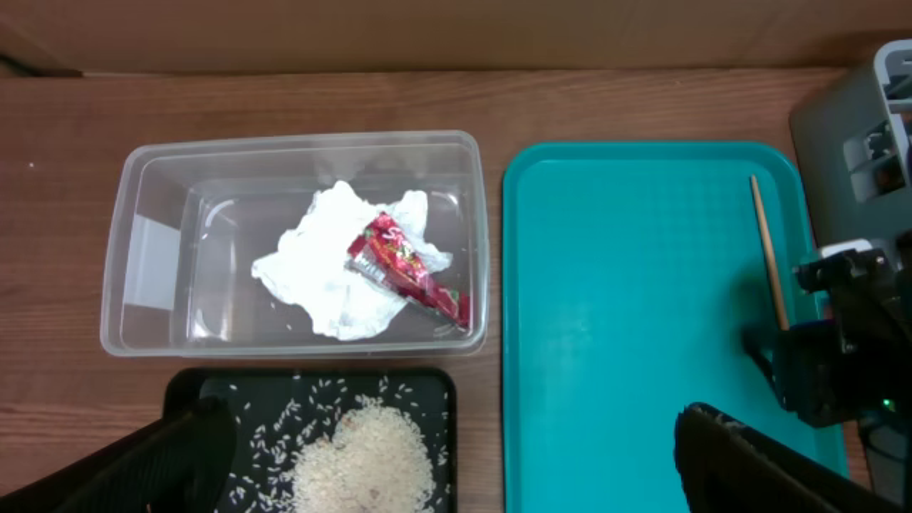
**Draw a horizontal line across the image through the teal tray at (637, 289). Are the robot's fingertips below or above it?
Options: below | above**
below

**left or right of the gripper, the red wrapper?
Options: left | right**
left

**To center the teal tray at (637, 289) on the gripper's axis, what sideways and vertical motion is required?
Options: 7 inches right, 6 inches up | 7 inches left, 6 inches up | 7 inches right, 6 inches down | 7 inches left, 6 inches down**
7 inches right, 6 inches down

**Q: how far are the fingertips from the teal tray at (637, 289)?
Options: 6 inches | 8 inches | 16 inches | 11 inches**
16 inches

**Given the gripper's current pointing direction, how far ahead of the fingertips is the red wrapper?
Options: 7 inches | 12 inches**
12 inches

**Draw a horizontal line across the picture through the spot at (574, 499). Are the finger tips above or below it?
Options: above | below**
above

